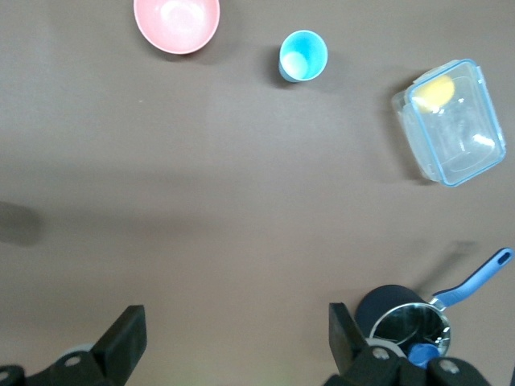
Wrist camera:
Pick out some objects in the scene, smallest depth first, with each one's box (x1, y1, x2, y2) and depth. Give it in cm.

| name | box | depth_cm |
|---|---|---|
| pink bowl | [134, 0, 220, 55] | 53.4 |
| yellow lemon | [413, 75, 455, 113] | 54.6 |
| blue cup | [279, 30, 328, 83] | 55.6 |
| clear plastic container | [393, 60, 505, 187] | 55.9 |
| blue plastic object | [433, 248, 513, 308] | 58.2 |
| blue saucepan | [356, 248, 513, 355] | 59.7 |

